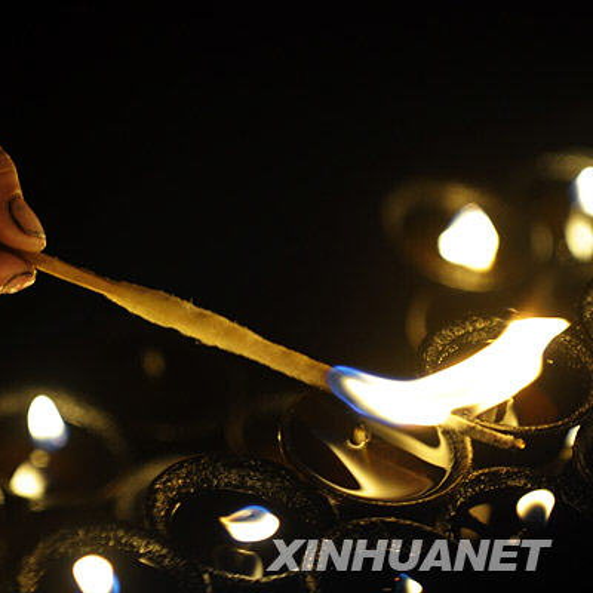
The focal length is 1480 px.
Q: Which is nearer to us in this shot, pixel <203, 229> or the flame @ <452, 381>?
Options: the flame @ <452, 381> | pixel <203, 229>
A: the flame @ <452, 381>
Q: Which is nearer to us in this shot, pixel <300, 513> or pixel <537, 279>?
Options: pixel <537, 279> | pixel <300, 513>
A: pixel <300, 513>
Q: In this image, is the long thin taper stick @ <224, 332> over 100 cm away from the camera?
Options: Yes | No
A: No
